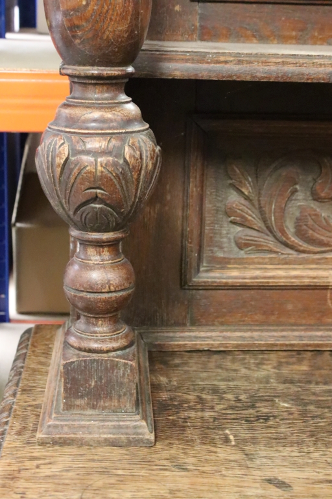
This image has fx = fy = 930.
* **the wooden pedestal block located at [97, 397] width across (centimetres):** 10.2
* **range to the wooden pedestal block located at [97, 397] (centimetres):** 90.5
